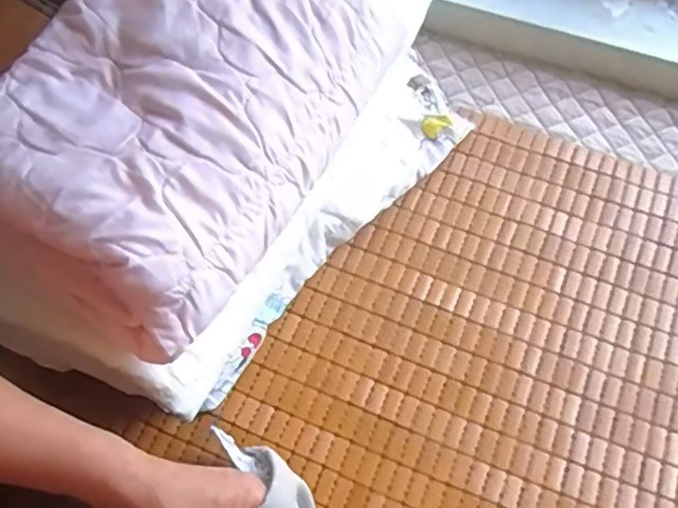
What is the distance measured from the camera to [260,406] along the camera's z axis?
621 mm

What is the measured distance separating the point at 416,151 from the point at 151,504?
0.491 meters

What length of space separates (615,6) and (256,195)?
59.9cm

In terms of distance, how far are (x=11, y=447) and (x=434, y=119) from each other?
565 millimetres

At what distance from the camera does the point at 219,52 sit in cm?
48.9

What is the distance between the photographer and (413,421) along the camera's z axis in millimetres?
628

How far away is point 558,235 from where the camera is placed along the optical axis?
730 mm

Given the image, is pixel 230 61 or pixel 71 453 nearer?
pixel 71 453

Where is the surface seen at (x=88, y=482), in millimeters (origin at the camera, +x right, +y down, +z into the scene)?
(-164, 150, 396)

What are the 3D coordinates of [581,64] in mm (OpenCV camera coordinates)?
(296, -233, 849)

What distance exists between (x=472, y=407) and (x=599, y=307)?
0.584 feet

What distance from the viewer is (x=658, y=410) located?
0.648 metres

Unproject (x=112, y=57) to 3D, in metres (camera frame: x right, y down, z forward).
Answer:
(-0.172, -0.148, 0.479)

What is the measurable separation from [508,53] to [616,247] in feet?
0.950

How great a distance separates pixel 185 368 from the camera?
0.530 metres

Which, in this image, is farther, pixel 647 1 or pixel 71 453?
pixel 647 1

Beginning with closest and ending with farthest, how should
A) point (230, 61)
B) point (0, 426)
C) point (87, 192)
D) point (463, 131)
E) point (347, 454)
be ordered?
1. point (0, 426)
2. point (87, 192)
3. point (230, 61)
4. point (347, 454)
5. point (463, 131)

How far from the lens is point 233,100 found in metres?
0.482

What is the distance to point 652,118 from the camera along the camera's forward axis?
2.697ft

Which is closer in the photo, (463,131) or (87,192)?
(87,192)

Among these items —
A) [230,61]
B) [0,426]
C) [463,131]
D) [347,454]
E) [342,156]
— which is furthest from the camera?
[463,131]

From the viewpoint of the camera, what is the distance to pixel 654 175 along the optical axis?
0.780m

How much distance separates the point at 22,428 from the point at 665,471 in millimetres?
559
